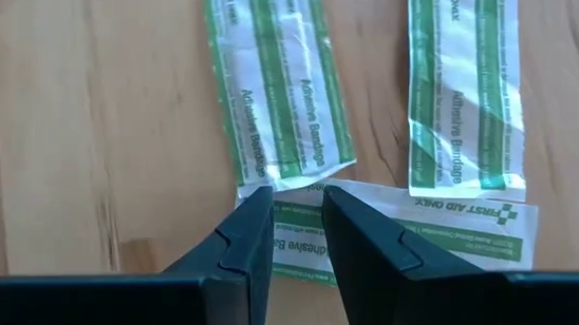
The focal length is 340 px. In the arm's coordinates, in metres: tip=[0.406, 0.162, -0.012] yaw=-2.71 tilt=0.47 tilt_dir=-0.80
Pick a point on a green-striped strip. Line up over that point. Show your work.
Green-striped strip: at (260, 3)
Spot straight below the gripper: (304, 199)
Error right in the picture ~ -0.012 m
Error up in the picture ~ 0.060 m
Picture right, in the arm's axes = (cos(yaw), sin(yaw)) = (cos(-2.71), sin(-2.71)) = (-0.908, -0.418)
Picture up, in the arm's axes = (-sin(yaw), cos(yaw)) = (0.418, -0.908)
Move = error right * picture right + error up * picture up = -0.012 * (-0.908, -0.418) + 0.060 * (0.418, -0.908) = (0.036, -0.049) m
Target = tip + move = (0.406, 0.162) + (0.036, -0.049) = (0.442, 0.113) m
Distance to move = sqrt(0.036**2 + (-0.049)**2) = 0.061 m
Lined up already (within 0.02 m)? 0.061 >= 0.02, so no
